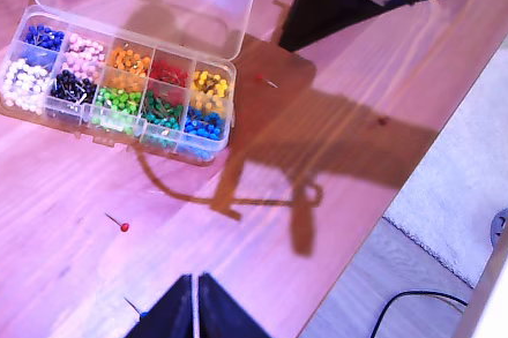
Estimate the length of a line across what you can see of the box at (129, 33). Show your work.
Real size ≈ 12.4 cm
Opposite edges: (34, 5), (232, 65)
Apparent size = √((232 - 34)² + (65 - 5)²) = 207 px
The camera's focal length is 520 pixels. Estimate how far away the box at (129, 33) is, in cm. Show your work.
Distance = focal length × real size / apparent size = 520 × 12.4 / 207 = 31.1 cm
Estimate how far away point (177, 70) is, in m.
0.32
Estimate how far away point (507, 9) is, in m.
0.46
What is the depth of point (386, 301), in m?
1.20
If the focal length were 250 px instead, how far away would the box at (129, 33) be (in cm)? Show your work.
Distance = focal length × real size / apparent size = 250 × 12.4 / 207 = 15.0 cm
